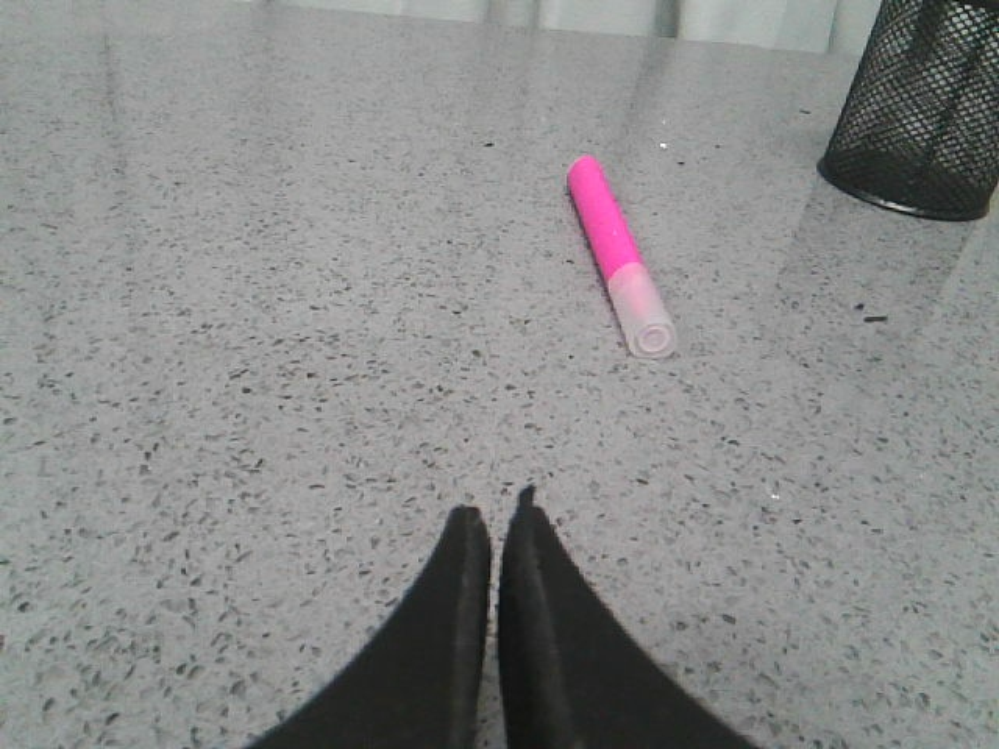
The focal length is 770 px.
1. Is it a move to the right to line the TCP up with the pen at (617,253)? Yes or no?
yes
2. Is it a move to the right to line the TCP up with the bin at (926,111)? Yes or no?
yes
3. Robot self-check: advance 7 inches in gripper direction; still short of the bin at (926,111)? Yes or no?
yes
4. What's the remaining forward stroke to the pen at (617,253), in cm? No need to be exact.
About 17 centimetres along the axis.
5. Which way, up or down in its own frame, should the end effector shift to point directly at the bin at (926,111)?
Go up.
